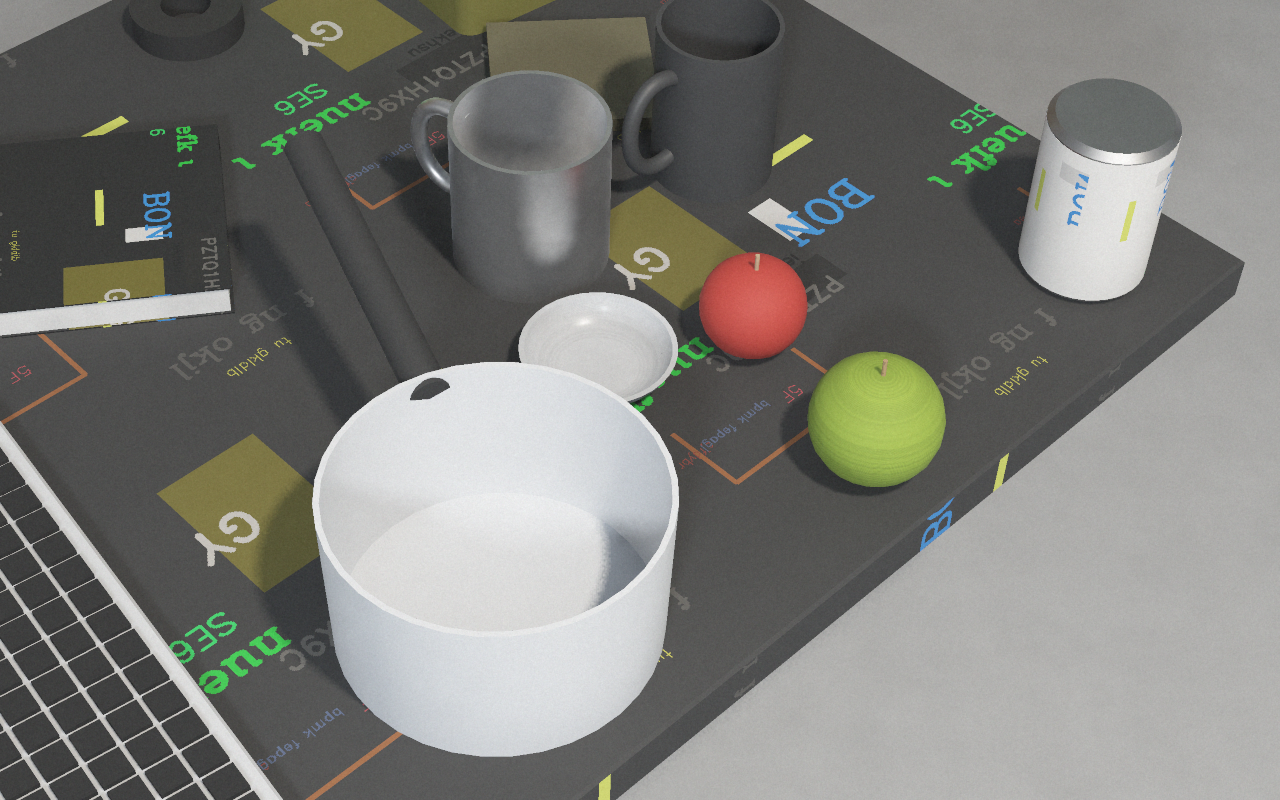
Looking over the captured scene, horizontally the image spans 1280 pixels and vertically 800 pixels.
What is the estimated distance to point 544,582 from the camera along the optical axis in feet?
3.569

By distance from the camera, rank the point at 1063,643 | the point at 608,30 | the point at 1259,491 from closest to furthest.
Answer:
the point at 608,30, the point at 1063,643, the point at 1259,491

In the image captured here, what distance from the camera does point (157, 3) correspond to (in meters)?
1.388

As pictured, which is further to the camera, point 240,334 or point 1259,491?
point 1259,491

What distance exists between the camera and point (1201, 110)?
237.8 cm

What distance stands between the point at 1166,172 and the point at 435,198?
0.424 m

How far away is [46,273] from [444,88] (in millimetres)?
289

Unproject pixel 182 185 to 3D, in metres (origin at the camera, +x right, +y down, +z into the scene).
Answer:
(-0.267, -0.125, 1.265)

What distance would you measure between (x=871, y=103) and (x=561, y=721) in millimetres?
525

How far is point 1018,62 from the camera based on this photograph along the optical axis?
2.428 m

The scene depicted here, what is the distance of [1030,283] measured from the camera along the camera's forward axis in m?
1.257

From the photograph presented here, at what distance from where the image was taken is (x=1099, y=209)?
119.3 cm

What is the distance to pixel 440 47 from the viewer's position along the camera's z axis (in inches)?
54.96

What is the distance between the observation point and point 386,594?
1079 millimetres

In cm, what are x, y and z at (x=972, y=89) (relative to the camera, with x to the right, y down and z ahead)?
(36.7, -34.2, 239.2)

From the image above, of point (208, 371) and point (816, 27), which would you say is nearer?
point (208, 371)

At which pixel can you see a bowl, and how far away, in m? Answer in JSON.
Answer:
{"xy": [603, 342], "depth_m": 1.208}

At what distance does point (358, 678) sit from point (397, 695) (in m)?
0.030
